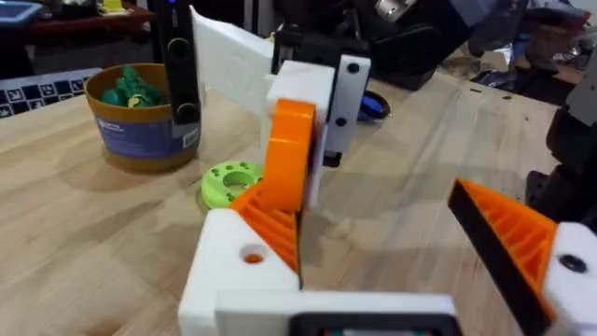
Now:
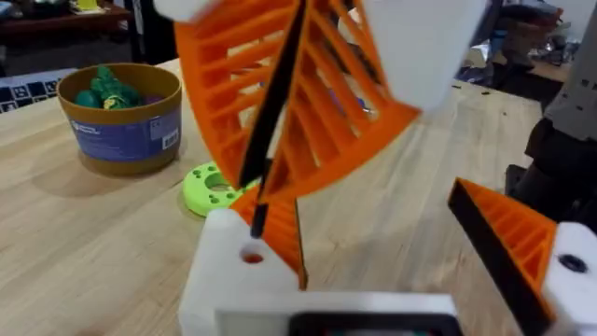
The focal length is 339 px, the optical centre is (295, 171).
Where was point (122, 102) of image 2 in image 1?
[145, 101]
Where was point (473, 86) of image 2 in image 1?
[494, 90]
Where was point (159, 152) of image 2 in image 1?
[180, 150]
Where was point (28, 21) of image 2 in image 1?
[57, 21]
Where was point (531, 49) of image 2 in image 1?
[556, 54]
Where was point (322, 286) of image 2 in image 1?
[334, 286]
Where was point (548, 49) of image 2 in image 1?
[574, 53]
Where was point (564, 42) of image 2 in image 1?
[591, 46]
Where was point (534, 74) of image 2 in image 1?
[559, 79]
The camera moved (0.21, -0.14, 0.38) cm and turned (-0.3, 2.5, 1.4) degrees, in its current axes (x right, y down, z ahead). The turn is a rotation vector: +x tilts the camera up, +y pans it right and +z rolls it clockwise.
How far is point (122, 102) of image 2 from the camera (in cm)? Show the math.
In image 1: (145, 101)
Lens distortion: small
Without the rotation = (145, 101) rotated by (0.3, -2.5, -1.4) degrees = (125, 102)
Parallax in x = 125 - 122 = 3 px, too small to triangulate
Depth by eye ≈ 40.9 cm
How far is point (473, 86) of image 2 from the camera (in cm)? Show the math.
In image 1: (494, 90)
Lens distortion: small
Without the rotation = (494, 90) rotated by (0.3, -2.5, -1.4) degrees = (473, 86)
Parallax in x = 473 - 473 = 0 px, too small to triangulate
Depth by eye ≈ 86.6 cm
